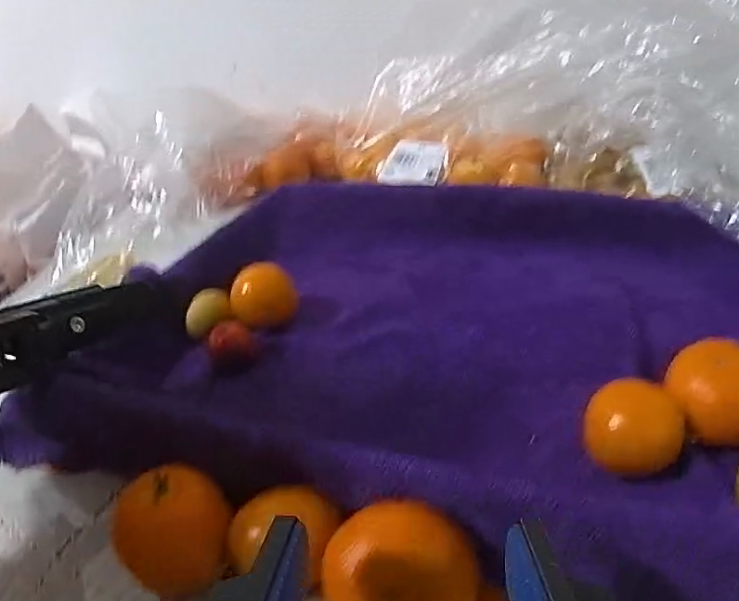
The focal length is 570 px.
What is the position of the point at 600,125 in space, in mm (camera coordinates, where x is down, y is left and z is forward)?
(-120, -149, 346)

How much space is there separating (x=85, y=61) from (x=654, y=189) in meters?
0.685

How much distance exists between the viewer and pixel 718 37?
26.9cm

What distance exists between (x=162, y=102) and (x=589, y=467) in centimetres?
38.6

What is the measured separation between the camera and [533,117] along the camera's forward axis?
1.289ft

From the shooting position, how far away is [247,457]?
17.4 centimetres

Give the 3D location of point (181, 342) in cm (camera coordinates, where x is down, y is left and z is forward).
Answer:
(2.0, 9.8, 28.7)

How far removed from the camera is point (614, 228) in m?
0.286

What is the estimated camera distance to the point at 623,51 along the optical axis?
34.0cm

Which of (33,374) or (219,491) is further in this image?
(219,491)

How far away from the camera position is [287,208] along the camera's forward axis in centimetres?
36.9

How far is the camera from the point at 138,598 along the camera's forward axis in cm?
16.5

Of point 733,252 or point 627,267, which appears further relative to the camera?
point 627,267

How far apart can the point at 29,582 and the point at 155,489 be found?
0.083 meters

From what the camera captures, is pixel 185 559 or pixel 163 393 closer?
pixel 185 559

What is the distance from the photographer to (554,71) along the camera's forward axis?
384mm

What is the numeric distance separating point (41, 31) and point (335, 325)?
706mm

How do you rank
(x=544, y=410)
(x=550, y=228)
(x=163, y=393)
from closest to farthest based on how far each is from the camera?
(x=544, y=410) → (x=163, y=393) → (x=550, y=228)

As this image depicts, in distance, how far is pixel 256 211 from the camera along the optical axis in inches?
14.08

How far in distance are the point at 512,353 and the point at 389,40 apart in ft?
1.142

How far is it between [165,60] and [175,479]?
0.573m

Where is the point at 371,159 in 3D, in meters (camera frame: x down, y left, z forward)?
(-0.113, -0.001, 0.446)

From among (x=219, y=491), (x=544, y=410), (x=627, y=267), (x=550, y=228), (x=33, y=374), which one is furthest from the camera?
(x=550, y=228)
